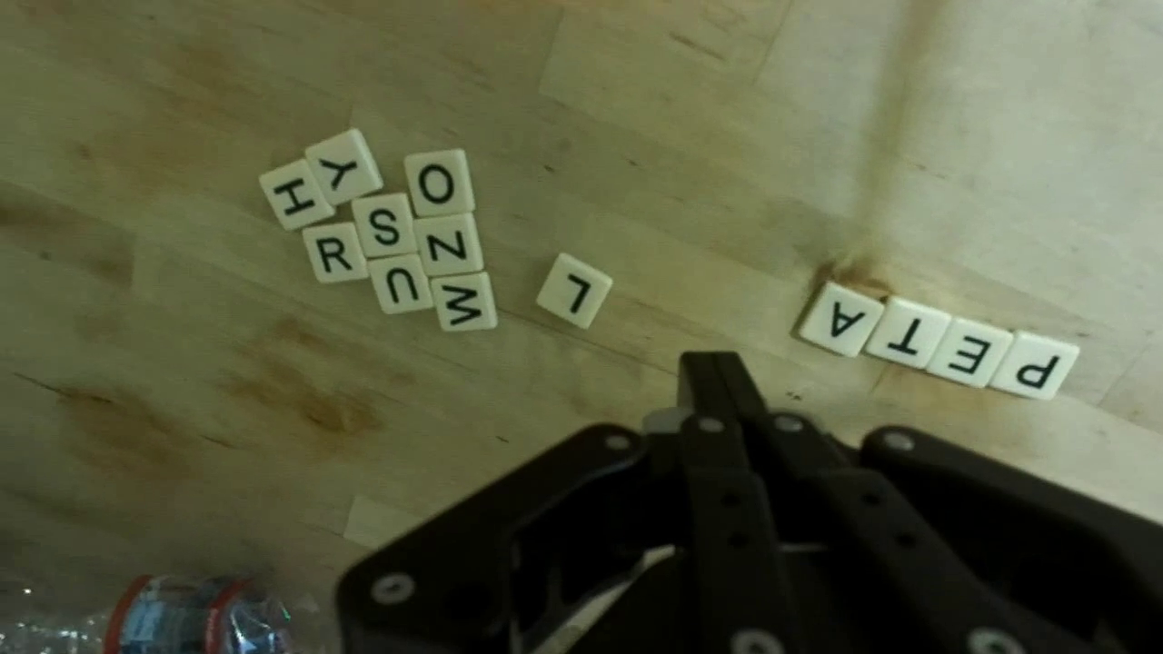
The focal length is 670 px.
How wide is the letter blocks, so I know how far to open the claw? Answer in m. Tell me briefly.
The breadth of the letter blocks is about 0.018 meters.
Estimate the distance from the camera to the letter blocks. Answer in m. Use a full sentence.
Seen from the camera, the letter blocks lie at a depth of 0.197 meters.
